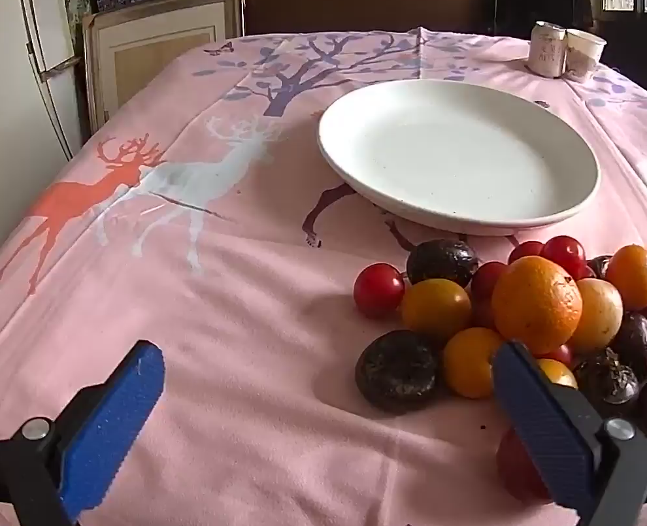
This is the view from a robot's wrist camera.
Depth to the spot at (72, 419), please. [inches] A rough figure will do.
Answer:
3
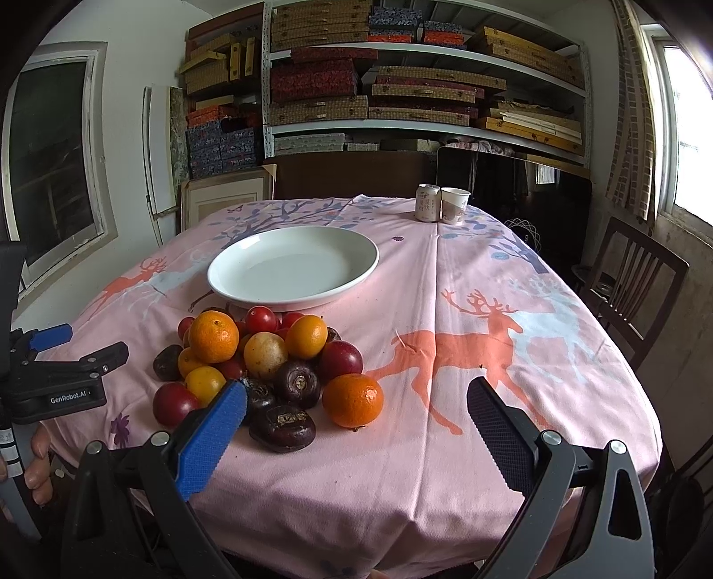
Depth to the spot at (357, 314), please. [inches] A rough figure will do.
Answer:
13
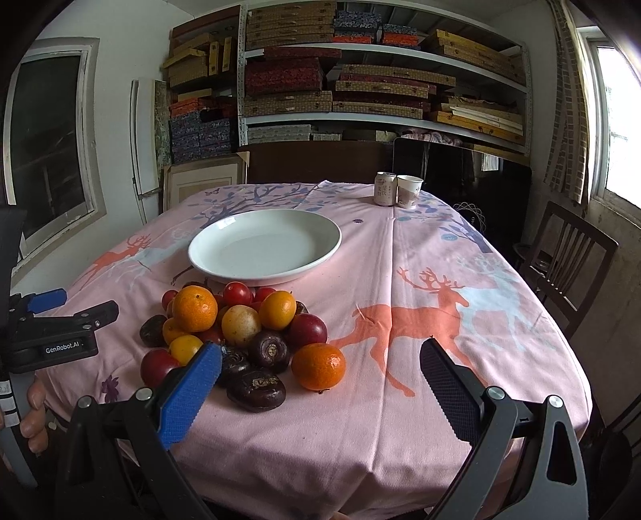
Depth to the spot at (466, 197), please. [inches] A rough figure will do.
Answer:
49
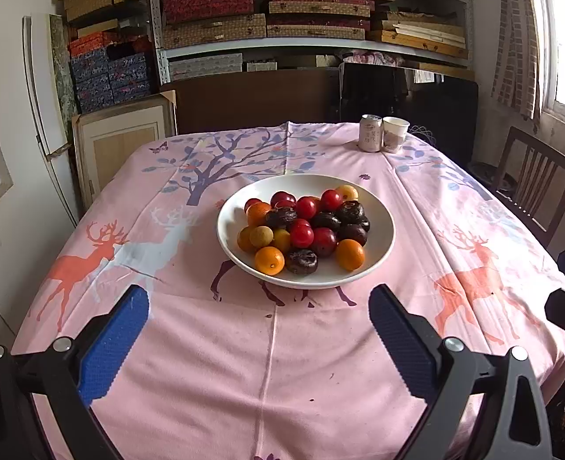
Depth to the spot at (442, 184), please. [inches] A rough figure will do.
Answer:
20
